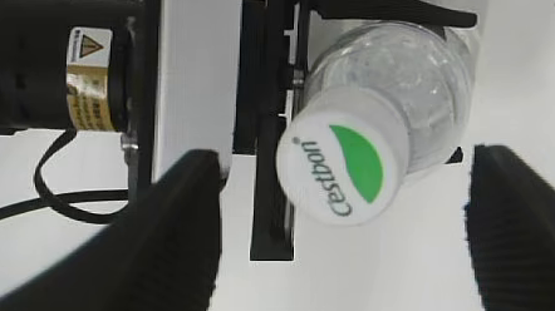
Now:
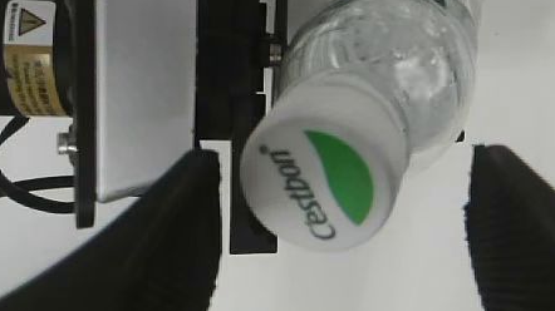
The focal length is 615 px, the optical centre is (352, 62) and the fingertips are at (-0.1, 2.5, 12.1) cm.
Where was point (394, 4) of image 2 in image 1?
[402, 36]
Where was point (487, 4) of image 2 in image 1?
[484, 44]
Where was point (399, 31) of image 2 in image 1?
[406, 59]
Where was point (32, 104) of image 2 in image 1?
[85, 118]
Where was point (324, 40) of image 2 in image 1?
[343, 62]
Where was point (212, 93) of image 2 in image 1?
[245, 109]
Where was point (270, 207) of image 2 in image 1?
[299, 189]
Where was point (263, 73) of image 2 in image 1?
[286, 95]
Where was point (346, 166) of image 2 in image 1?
[362, 154]
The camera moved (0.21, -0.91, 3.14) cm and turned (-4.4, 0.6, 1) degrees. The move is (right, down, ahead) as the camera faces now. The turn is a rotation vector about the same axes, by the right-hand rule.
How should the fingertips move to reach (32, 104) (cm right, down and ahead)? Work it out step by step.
Same point in image 1: (85, 118)
Lens distortion: small
Corrected for the turn = (85, 118) rotated by (4.4, -0.6, -1) degrees = (79, 75)
Disparity in x = 79 - 32 = 47 px
Pixels from centre = 79 - 352 = -273 px
Depth = (focal length * move right - pixels from centre * move ahead) / disparity = (615 * 0.21 - (-273) * 3.14) / 47 = (129.15 - (-857.22)) / 47 = 986.37 / 47 = 21.0 cm
Right of the camera = (x - centre x) * depth / focal length = (32 - 352) * 21.0 / 615 = -10.9 cm
Down from the camera = (y - centre y) * depth / focal length = (104 - 62) * 21.0 / 615 = 1.4 cm
From the fingertips = (right, down, depth) - fingertips = (-10.9, 1.4, 21.0) - (-0.1, 2.5, 12.1) = (-10.8, -1.1, 8.9) cm
Between the fingers? no
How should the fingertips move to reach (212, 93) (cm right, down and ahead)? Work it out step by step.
Same point in image 1: (245, 109)
Lens distortion: small
Corrected for the turn = (245, 109) rotated by (4.4, -0.6, -1) degrees = (239, 64)
Disparity in y = 64 - 93 = -29 px
Pixels from centre = 64 - 62 = 2 px
Depth = (focal length * move down - pixels from centre * move ahead) / disparity = (615 * (-0.91) - 2 * 3.14) / (-29) = (-559.65 - 6.28) / (-29) = -565.93 / (-29) = 19.5 cm
Right of the camera = (x - centre x) * depth / focal length = (212 - 352) * 19.5 / 615 = -4.4 cm
Down from the camera = (y - centre y) * depth / focal length = (93 - 62) * 19.5 / 615 = 1.0 cm
From the fingertips = (right, down, depth) - fingertips = (-4.4, 1.0, 19.5) - (-0.1, 2.5, 12.1) = (-4.3, -1.5, 7.4) cm
Between the fingers? no
